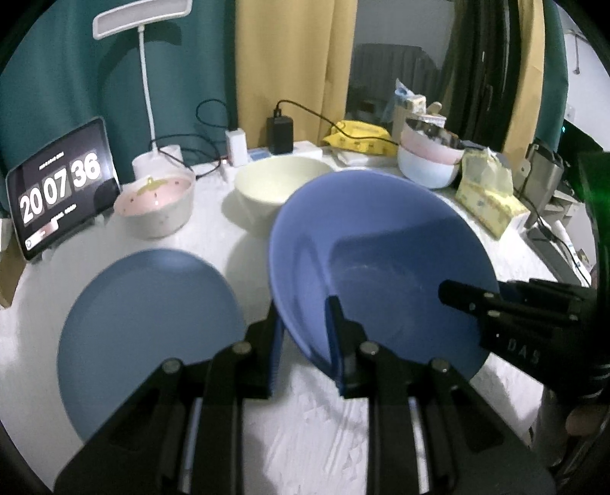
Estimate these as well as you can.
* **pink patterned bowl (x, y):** (156, 201)
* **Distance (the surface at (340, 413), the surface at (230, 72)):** 21 in
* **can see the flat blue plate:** yes
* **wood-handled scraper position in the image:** not visible
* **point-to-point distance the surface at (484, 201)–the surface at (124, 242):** 21 in
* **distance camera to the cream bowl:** 12 in
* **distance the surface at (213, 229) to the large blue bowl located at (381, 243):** 8 in
